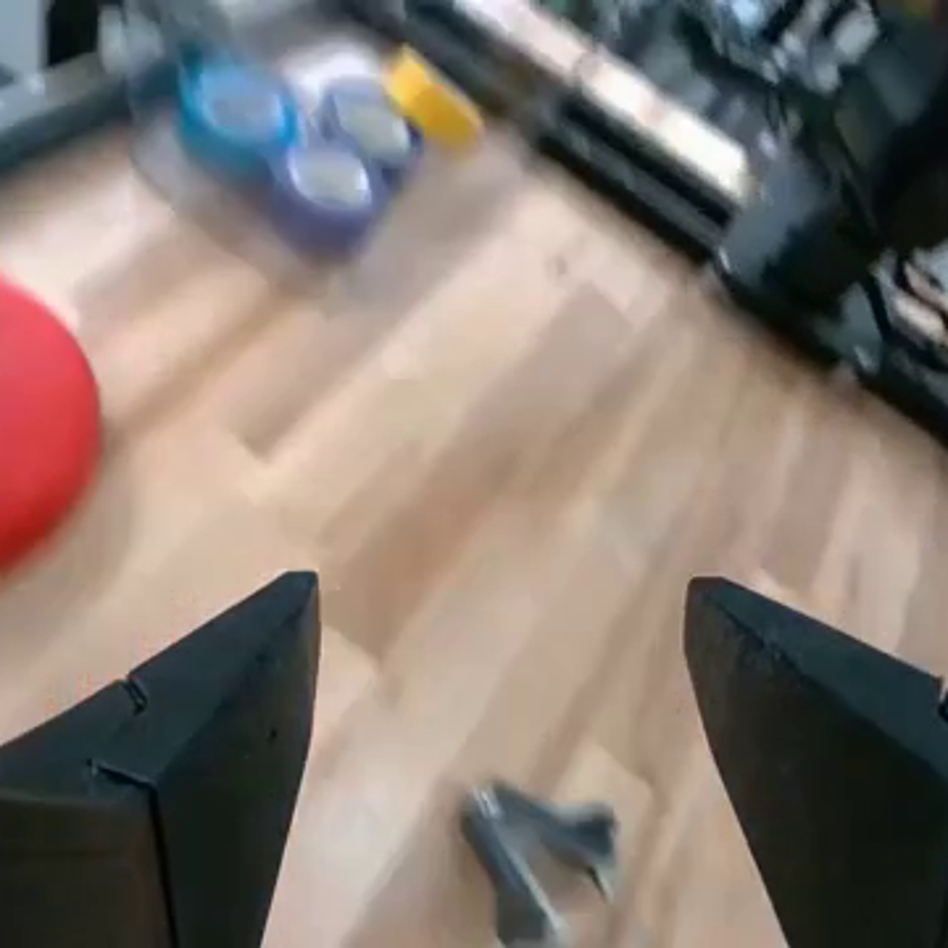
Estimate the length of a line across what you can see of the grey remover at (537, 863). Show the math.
Physical size ~ 4.9 cm
Endpoints: (483, 863), (617, 863)
Size in the image = 617 - 483 = 134 px
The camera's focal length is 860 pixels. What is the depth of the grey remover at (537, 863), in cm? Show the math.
Distance from the camera = focal length * physical size / size in the image = 860 * 4.9 / 134 = 31.4 cm
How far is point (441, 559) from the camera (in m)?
0.377
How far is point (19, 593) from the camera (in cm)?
30.5
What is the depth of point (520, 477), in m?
0.420
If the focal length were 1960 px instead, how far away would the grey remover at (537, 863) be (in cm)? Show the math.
Distance from the camera = focal length * physical size / size in the image = 1960 * 4.9 / 134 = 71.7 cm
